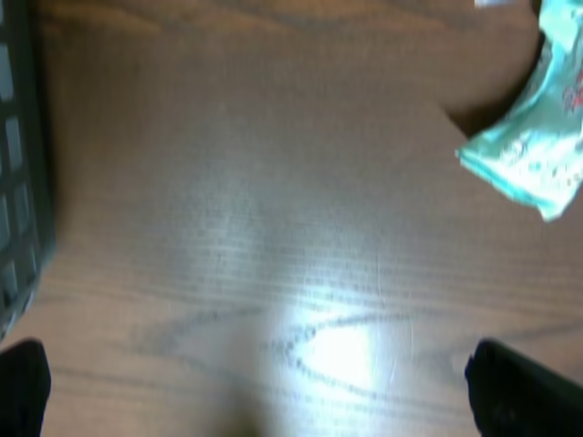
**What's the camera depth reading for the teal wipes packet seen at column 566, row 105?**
Around 22.4 centimetres

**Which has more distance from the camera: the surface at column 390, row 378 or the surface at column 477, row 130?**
The surface at column 390, row 378

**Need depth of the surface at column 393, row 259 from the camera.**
Around 29.2 centimetres

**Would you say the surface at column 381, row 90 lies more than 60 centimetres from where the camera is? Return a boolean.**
False

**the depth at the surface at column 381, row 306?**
Around 30.4 centimetres

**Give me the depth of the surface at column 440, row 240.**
Around 28.7 centimetres

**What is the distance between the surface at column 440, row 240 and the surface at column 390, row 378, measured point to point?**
Around 11.1 centimetres

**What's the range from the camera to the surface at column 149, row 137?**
Around 26.7 centimetres

